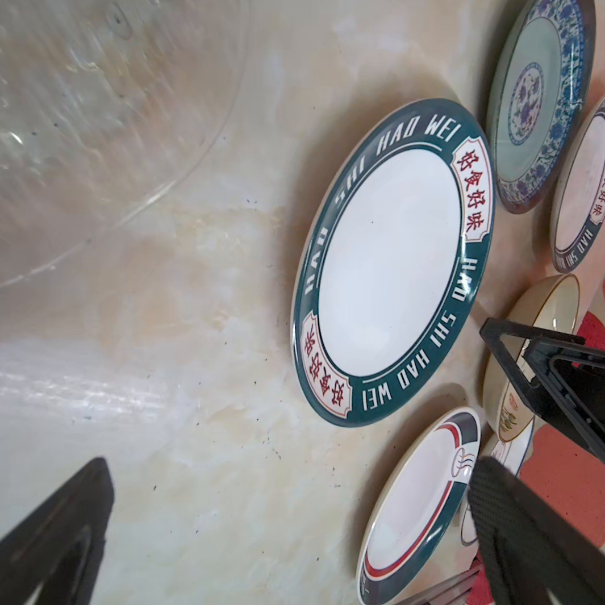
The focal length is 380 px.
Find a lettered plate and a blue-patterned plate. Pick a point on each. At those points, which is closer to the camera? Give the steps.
Lettered plate: pixel (397, 246), depth ≈ 23.3 cm
Blue-patterned plate: pixel (545, 66), depth ≈ 28.9 cm
Comparison: 23.3 < 28.9
Closer to the camera: lettered plate
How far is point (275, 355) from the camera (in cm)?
19.6
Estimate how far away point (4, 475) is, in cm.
12.8
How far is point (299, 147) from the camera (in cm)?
16.9
